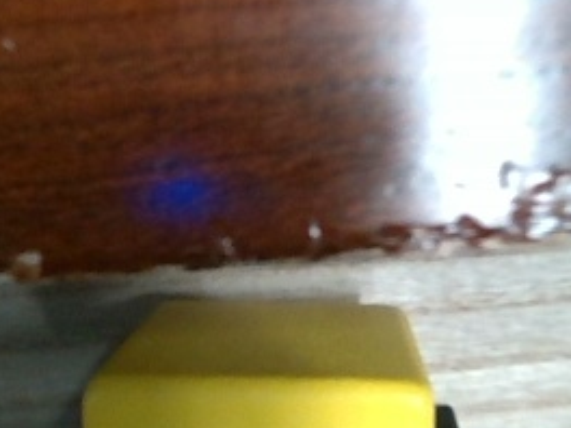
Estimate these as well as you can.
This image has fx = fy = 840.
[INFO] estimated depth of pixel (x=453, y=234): 4 in.
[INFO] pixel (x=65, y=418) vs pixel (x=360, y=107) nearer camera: Pixel (x=360, y=107).
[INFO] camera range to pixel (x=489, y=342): 7 in.
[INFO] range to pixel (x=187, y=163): 4 in.
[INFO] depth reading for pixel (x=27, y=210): 4 in.
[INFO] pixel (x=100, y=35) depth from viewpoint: 4 in.
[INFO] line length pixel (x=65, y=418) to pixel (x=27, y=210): 4 in.
